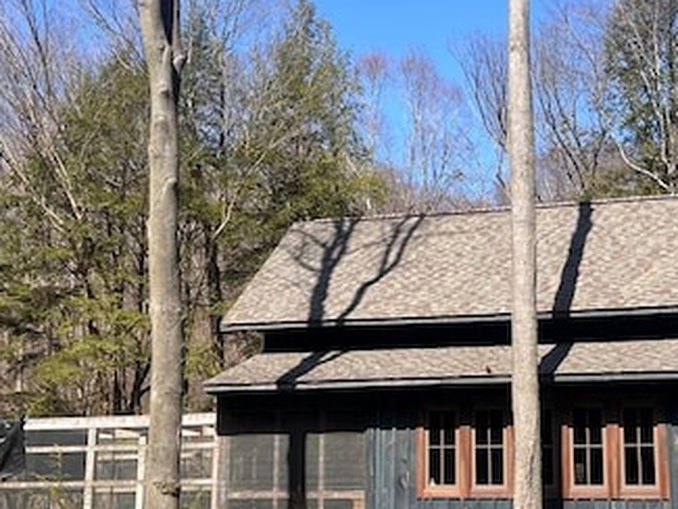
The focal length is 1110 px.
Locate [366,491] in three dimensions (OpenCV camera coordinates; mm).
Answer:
(372, 3249, 15084)

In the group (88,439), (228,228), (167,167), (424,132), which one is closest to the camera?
(167,167)

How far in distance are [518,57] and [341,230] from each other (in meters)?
6.95

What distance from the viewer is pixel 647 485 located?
14.0 meters

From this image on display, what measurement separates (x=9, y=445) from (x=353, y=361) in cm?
537

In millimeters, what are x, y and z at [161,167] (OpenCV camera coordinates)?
(-2041, -994, 12836)

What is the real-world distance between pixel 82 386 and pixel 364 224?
9.44 metres

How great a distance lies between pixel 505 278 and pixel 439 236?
7.64 feet

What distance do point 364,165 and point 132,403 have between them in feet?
30.2

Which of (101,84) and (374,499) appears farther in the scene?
(101,84)

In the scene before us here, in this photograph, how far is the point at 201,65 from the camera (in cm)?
2697

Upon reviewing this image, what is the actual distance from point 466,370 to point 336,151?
45.9 ft

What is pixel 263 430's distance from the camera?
1574 centimetres

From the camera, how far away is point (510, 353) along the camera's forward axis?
15.2 metres

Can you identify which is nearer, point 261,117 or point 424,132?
point 261,117

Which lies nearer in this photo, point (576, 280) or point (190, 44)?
point (576, 280)

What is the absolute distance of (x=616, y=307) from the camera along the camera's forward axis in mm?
15423

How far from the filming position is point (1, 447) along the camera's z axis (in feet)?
54.5

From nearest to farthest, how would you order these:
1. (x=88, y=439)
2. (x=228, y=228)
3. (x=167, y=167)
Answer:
1. (x=167, y=167)
2. (x=88, y=439)
3. (x=228, y=228)

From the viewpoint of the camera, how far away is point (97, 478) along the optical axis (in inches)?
639

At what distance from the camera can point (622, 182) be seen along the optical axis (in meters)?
32.1

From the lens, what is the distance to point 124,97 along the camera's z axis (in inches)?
1006

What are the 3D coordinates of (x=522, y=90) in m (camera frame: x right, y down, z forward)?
(2.25, -2.00, 13.61)
